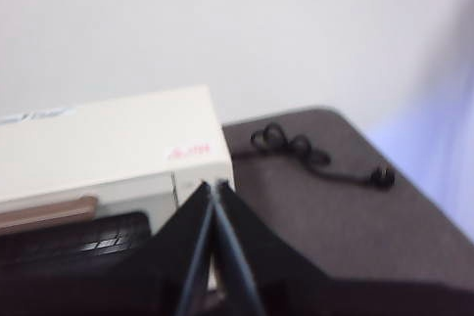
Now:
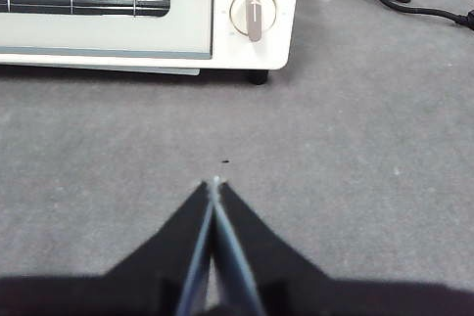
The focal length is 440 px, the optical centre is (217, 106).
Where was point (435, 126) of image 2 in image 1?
hidden
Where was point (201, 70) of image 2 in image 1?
hidden
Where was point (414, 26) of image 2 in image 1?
[334, 193]
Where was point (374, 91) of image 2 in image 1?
hidden
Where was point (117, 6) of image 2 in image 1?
hidden
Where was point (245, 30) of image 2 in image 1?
hidden
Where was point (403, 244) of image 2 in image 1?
out of view
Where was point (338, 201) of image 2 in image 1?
out of view
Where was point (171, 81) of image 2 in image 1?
hidden
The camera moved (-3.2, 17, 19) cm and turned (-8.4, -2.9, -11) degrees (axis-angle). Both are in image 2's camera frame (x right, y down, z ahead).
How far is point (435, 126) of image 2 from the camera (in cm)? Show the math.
Same point in image 1: hidden, so can't triangulate
Estimated depth ≈ 36.7 cm
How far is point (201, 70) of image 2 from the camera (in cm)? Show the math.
Same point in image 1: hidden, so can't triangulate
Estimated depth ≈ 42.6 cm
